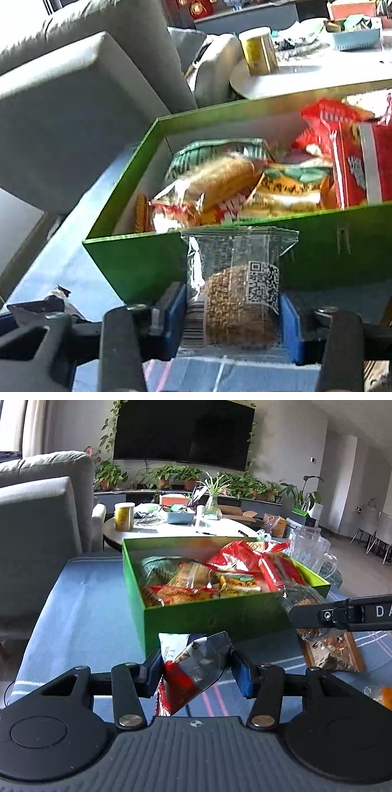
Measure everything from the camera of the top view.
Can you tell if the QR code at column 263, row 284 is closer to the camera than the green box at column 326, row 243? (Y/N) Y
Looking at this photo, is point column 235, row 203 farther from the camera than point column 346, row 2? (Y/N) N
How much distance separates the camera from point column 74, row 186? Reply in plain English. Point column 74, row 186 sits about 0.84 meters away.
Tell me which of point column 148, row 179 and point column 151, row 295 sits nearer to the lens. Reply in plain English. Point column 151, row 295, by the look of it.
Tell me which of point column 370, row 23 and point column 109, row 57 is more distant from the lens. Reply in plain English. I'd go with point column 370, row 23.
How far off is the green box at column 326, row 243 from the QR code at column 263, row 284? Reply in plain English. approx 0.10 meters
